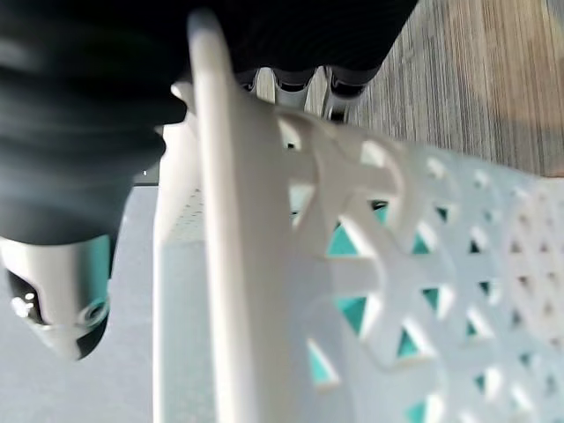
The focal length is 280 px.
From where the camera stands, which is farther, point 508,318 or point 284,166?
point 508,318

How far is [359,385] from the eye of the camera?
6.4 cm

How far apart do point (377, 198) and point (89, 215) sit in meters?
0.075

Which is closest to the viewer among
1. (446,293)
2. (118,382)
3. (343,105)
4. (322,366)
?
(322,366)

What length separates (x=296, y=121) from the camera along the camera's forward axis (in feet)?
0.237

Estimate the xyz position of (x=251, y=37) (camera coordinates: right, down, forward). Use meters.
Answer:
(-0.004, -0.041, 0.061)

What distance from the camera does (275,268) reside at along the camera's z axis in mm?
55

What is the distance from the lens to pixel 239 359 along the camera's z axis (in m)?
0.045

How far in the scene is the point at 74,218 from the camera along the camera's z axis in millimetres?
61

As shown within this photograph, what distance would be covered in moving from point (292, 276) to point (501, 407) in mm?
81

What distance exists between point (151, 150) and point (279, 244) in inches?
1.37

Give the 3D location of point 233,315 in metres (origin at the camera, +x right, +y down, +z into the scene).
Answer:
(-0.006, 0.015, 0.046)

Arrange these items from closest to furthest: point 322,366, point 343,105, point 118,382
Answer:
1. point 322,366
2. point 343,105
3. point 118,382

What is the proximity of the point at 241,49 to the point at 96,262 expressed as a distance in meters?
0.063

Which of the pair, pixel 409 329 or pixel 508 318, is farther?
pixel 508 318

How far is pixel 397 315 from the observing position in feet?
0.235

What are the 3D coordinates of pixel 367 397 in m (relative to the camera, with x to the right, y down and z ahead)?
(0.023, 0.040, 0.064)

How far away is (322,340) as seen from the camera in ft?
0.202

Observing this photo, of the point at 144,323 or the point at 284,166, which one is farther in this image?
the point at 144,323

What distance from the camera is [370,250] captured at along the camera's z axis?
74 mm

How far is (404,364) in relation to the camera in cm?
6.8

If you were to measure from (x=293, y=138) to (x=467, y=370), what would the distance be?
88 millimetres

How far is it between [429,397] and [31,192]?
0.350 ft
